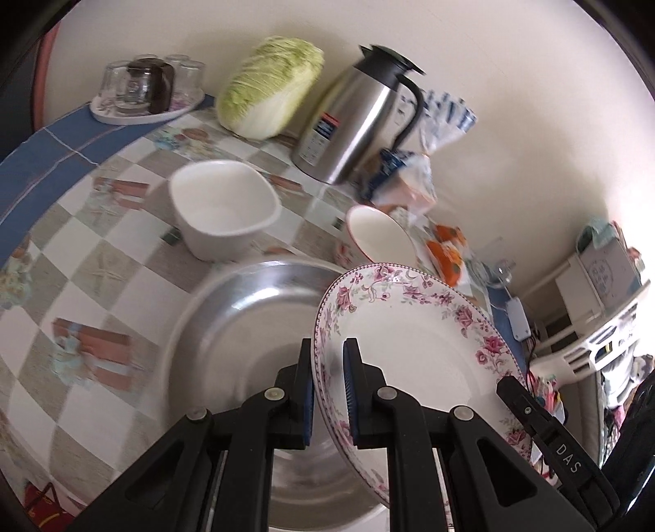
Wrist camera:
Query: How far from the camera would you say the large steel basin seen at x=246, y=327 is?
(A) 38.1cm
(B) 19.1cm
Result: B
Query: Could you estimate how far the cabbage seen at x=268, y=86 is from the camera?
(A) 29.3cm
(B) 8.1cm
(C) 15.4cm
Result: A
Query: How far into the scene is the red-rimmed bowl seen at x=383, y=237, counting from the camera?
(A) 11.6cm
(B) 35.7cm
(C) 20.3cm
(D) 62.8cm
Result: B
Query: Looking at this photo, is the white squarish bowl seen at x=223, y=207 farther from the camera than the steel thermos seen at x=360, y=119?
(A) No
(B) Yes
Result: A
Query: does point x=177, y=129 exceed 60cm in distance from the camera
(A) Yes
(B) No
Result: B
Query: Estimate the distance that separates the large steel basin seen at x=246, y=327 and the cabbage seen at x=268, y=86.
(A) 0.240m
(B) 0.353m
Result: B
